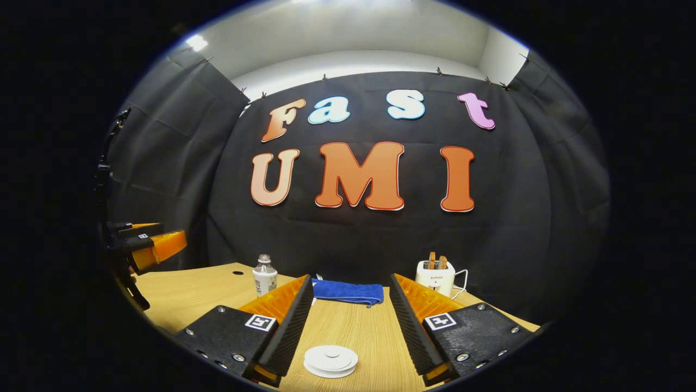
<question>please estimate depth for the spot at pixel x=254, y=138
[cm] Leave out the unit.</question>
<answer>86.0</answer>
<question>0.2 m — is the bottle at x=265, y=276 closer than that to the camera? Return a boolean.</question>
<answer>False</answer>
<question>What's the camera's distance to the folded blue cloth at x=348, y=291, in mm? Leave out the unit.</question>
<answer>538</answer>
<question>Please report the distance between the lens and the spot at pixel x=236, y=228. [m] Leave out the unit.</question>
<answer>0.777</answer>
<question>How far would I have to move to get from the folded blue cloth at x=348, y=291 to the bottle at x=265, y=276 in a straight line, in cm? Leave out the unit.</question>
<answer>31.4</answer>
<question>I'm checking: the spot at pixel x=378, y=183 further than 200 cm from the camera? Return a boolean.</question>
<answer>False</answer>
